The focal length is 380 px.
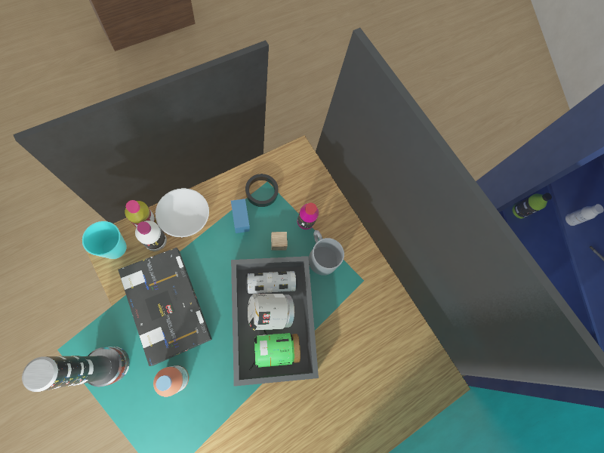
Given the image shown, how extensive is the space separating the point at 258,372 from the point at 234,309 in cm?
17.9

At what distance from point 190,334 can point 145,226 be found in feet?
0.941

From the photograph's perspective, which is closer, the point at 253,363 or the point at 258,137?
the point at 253,363

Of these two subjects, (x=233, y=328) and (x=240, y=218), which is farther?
(x=240, y=218)

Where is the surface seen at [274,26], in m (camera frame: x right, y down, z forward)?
(-0.180, -1.312, 2.465)

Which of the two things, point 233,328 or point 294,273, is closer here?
point 233,328

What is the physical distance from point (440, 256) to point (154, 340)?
75.2 cm

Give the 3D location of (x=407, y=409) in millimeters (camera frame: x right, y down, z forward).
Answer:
(273, 474, 975)

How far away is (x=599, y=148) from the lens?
0.832 m

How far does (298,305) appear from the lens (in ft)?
3.347

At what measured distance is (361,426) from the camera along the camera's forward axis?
949 mm

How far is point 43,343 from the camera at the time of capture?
5.664 feet

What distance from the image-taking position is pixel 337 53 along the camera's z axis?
2.457 metres

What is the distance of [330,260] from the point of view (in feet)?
3.507

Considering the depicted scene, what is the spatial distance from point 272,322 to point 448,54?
2.437m

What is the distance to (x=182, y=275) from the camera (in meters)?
0.969

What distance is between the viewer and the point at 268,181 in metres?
1.122
